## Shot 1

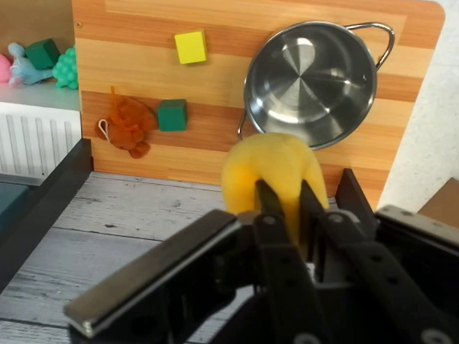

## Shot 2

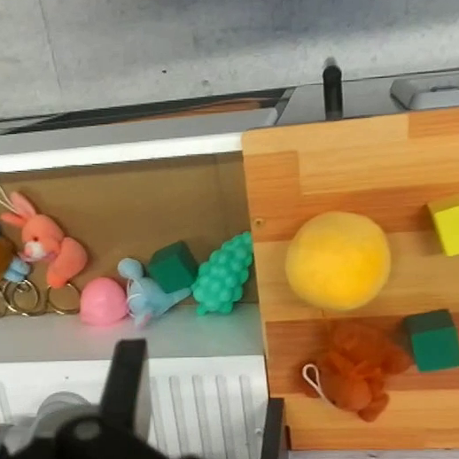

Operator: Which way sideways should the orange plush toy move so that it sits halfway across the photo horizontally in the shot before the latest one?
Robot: Right
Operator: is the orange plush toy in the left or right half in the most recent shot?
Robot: Right
